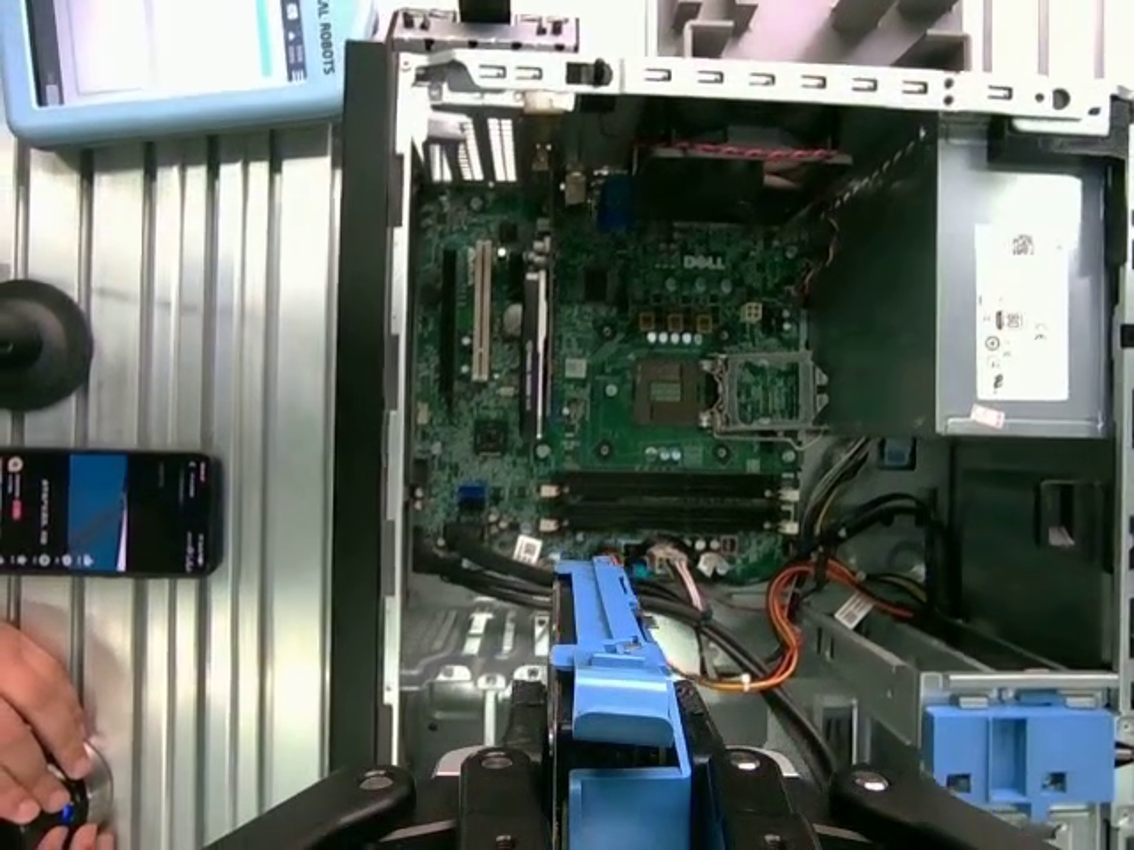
If a robot misplaced the phone at pixel x=135, y=514 onto the white sticker at pixel x=1021, y=261's location, which direction in the image fixes it, left or right?
Answer: left
After img = np.fliplr(img), which side of the phone at pixel x=135, y=514 is the white sticker at pixel x=1021, y=261 on, left or right?
Answer: left
If you swept your gaze across the photo from one side edge to the other, which edge, right or left, should you start from to reach the grey power box at pixel x=959, y=300 as late as possible?
Answer: left
